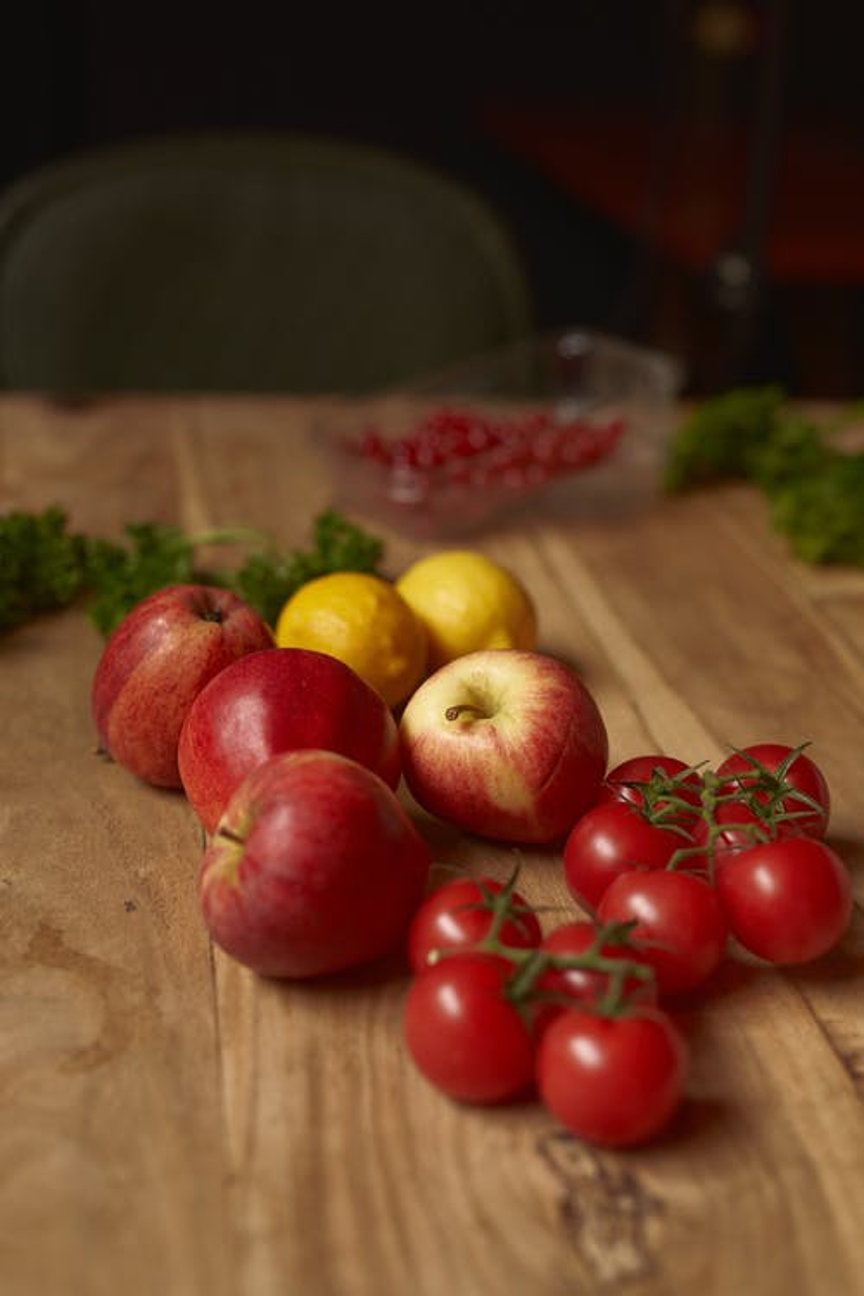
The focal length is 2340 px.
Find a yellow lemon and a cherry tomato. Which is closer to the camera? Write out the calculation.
Yellow lemon: at (358, 629), depth ≈ 92.8 cm
Cherry tomato: at (469, 1030), depth ≈ 69.0 cm
Comparison: 69.0 < 92.8
Closer to the camera: cherry tomato
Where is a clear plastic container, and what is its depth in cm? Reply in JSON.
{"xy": [512, 436], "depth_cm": 119.5}
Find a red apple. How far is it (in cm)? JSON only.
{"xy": [311, 868], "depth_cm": 73.2}
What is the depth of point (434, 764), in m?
0.831
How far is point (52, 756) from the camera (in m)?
0.914
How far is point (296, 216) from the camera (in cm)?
158.3
